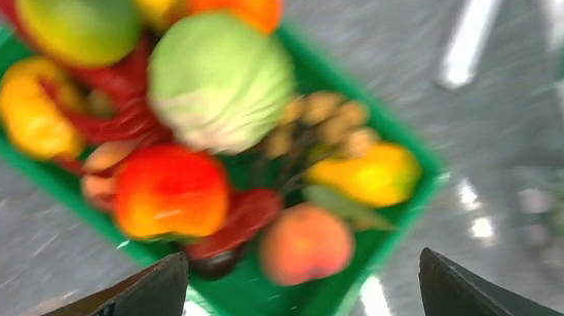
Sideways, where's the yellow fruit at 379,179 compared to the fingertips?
right by 6.9 centimetres
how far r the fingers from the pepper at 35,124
28.3 centimetres
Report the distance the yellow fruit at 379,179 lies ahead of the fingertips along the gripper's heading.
17.9 centimetres
